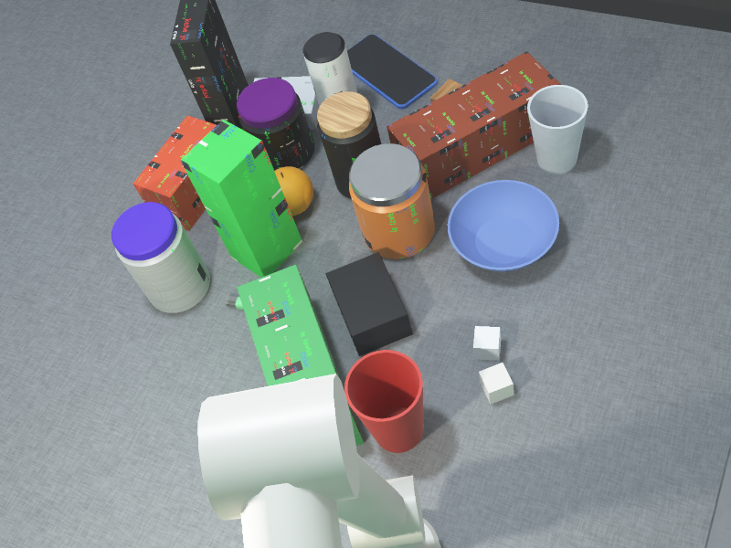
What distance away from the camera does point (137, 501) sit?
3.201 ft

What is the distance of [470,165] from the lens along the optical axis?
1.118 meters

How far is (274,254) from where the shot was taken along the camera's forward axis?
3.580 feet

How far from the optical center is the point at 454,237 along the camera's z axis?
3.471ft

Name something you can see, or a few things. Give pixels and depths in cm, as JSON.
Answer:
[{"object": "phone", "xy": [389, 71], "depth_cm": 125.0}, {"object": "box", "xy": [243, 197], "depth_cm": 99.2}, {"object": "jar", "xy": [160, 257], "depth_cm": 101.0}]

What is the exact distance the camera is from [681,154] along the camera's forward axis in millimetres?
1101

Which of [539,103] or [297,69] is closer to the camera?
[539,103]

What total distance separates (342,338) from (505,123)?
0.324m

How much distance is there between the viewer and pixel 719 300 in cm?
98.8

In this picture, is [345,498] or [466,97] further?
[466,97]

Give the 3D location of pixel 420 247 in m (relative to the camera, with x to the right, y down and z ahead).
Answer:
(0.065, -0.032, 1.076)

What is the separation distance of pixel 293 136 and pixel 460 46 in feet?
0.964

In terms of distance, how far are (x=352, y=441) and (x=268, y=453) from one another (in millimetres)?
52

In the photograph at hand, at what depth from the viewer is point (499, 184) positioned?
108.1 cm

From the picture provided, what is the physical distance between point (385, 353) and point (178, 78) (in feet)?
2.078

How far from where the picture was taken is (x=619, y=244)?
1048mm

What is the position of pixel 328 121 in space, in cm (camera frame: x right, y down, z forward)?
(-4.3, -17.6, 104.9)

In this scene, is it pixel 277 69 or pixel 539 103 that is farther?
pixel 277 69
